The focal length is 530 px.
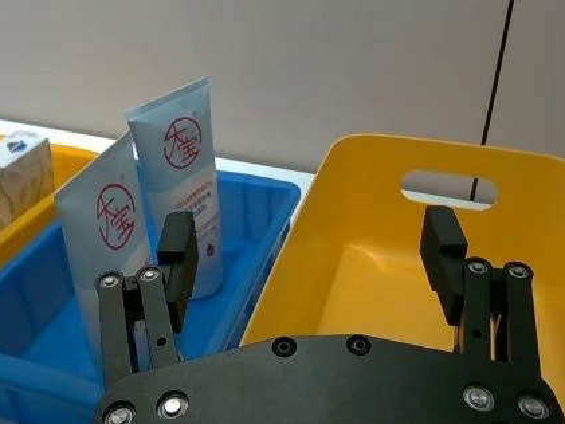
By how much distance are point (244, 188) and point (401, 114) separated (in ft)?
0.621

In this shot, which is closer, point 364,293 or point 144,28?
point 364,293

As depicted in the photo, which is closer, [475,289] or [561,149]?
[475,289]

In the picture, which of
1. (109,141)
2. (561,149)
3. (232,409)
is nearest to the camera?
(232,409)

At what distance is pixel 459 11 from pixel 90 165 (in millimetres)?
357

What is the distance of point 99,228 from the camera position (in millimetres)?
285

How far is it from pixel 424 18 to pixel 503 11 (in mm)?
69

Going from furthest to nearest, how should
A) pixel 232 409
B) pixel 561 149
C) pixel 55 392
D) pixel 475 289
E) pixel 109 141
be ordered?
pixel 109 141 > pixel 561 149 > pixel 55 392 > pixel 475 289 > pixel 232 409

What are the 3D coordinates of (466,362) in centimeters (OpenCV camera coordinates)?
(4.1, 3.3, 11.9)

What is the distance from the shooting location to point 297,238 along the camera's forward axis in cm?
34.9

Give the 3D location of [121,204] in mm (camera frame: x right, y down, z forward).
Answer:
(-92, -5, 302)

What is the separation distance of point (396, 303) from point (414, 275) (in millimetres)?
38

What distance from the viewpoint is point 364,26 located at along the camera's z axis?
49.9 centimetres

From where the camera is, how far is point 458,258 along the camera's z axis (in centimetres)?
16.2

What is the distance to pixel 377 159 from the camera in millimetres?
435

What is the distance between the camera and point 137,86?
63.4 cm

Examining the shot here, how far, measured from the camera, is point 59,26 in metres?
0.615

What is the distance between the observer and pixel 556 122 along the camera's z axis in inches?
19.26

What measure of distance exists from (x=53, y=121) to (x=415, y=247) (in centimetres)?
51.4

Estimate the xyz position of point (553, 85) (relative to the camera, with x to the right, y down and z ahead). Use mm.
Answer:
(249, -116, 470)

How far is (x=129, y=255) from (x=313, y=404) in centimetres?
22.7

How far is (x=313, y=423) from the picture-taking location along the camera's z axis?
4.25 inches
